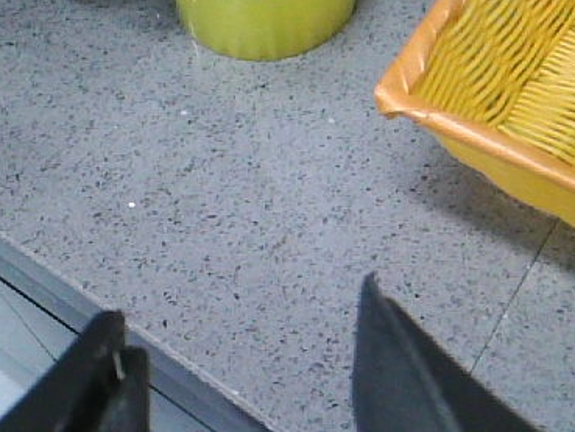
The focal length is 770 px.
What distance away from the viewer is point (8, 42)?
448 mm

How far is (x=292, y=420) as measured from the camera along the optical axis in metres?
0.324

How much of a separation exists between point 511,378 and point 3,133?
0.929 ft

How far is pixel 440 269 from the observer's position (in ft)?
1.174

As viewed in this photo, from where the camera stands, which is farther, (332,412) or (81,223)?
(81,223)

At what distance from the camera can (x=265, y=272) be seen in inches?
14.20

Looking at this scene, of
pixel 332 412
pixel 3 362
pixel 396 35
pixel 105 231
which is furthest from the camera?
pixel 3 362

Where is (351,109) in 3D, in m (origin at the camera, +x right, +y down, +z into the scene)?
(0.034, -0.057, 0.410)

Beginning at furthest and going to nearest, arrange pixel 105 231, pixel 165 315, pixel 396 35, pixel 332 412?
pixel 396 35 → pixel 105 231 → pixel 165 315 → pixel 332 412

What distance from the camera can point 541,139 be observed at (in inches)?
14.58

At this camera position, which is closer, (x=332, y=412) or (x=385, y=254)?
(x=332, y=412)

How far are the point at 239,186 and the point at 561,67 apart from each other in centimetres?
17.3

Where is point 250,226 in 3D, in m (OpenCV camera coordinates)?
(-0.018, 0.005, 0.374)

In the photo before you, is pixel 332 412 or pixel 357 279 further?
pixel 357 279

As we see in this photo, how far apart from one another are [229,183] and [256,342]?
0.086 meters

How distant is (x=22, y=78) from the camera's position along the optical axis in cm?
43.3

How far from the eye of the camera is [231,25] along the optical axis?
1.350 ft

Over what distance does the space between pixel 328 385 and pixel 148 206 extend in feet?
0.412

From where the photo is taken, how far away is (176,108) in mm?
417

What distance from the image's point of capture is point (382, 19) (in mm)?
445

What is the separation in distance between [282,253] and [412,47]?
0.112m

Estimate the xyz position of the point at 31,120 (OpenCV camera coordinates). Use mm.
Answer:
(-142, -53, 416)

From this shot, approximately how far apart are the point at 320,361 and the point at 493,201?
0.374 ft
